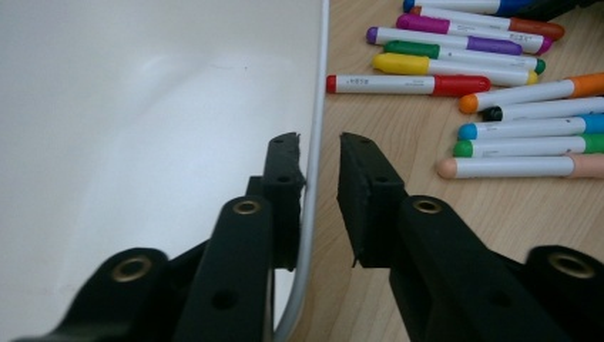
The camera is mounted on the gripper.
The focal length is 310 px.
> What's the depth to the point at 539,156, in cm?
Approx. 22.9 cm.
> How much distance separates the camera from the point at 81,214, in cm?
Approx. 21.8 cm.
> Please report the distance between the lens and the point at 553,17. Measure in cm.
Approx. 28.4 cm.
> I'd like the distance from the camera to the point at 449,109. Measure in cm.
Approx. 26.1 cm.
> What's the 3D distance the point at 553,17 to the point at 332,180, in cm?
Approx. 26.3 cm.
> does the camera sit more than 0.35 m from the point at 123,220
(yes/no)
No.
